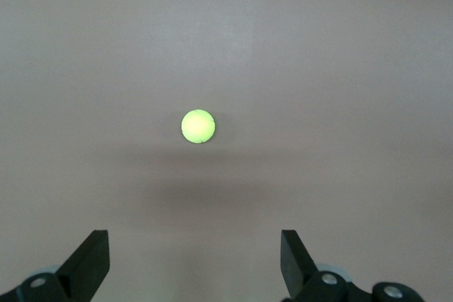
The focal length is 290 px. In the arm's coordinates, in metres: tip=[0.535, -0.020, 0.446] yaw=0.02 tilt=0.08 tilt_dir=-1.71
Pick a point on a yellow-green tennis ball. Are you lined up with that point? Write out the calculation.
Yellow-green tennis ball: pixel (197, 123)
Where the gripper would land: (211, 121)
Offset right in the image ≈ -0.027 m
Offset up in the image ≈ -0.002 m
Image right, in the arm's axes = (cos(yaw), sin(yaw)) = (cos(0.02), sin(0.02)) = (1.000, 0.020)
Image up, in the arm's axes = (-sin(yaw), cos(yaw)) = (-0.020, 1.000)
Move = offset right × image right + offset up × image up = -0.027 × (1.000, 0.020) + (-0.002) × (-0.020, 1.000) = (-0.027, -0.003) m
Target = tip + move = (0.535, -0.020) + (-0.027, -0.003) = (0.508, -0.023) m
Length of the move = √((-0.027)² + (-0.003)²) = 0.027 m
Lined up (within 0.02 m)? 0.027 ≥ 0.02, so no
